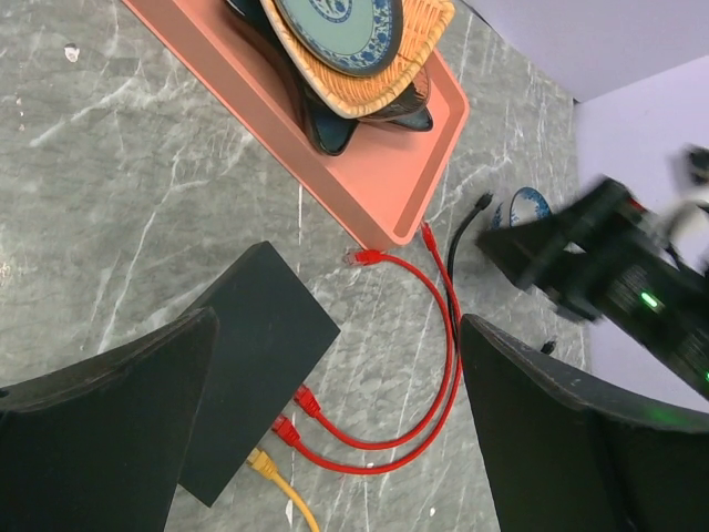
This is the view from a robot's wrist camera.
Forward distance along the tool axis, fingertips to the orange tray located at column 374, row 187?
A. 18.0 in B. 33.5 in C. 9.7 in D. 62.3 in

C

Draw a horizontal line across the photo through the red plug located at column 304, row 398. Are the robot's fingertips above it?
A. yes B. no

A

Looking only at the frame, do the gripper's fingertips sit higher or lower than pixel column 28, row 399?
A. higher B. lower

A

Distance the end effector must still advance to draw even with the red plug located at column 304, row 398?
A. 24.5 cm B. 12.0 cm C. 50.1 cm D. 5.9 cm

D

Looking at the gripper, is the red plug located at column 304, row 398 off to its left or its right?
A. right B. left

B

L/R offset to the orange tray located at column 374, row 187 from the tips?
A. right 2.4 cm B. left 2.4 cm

A

